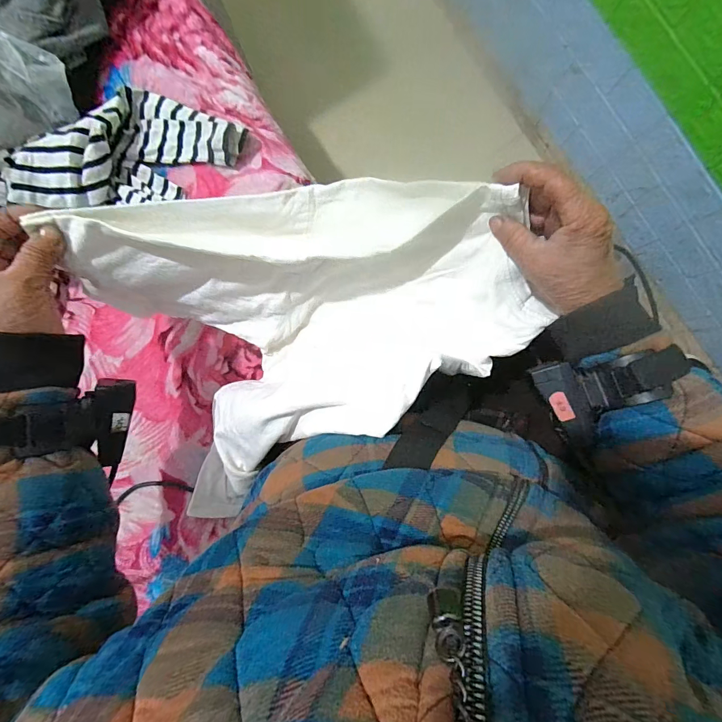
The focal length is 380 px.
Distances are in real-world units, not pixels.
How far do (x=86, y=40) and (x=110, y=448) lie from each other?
46.6cm

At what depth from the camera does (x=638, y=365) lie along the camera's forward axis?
270mm

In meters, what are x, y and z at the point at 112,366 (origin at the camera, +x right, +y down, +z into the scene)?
(-0.308, 0.007, 0.468)

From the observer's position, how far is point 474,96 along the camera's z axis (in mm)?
930

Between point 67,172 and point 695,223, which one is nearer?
point 67,172

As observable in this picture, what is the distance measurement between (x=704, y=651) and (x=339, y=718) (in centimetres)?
14.3

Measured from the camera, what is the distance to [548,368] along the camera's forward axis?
0.31m

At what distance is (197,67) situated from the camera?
472 millimetres

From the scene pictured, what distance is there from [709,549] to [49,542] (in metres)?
0.43

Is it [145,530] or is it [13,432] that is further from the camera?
[145,530]

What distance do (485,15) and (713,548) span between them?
1089 millimetres

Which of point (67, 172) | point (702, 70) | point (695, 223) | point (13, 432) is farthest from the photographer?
point (695, 223)

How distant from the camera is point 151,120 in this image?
449 mm

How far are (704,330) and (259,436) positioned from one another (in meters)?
0.99

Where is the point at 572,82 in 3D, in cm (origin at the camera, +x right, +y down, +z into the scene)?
(44.2, -58.4, 79.0)

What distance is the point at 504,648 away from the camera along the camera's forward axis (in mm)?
116

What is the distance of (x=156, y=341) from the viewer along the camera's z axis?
0.47 meters

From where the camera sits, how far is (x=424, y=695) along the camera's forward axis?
0.11 meters

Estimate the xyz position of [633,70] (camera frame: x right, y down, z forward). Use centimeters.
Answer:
(50.0, -53.4, 69.3)

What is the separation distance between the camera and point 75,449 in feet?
0.99

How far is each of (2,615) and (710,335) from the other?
1.18 meters

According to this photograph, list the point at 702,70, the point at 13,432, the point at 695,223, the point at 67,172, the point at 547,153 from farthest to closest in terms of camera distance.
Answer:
the point at 547,153
the point at 695,223
the point at 702,70
the point at 67,172
the point at 13,432

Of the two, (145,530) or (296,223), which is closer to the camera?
(296,223)
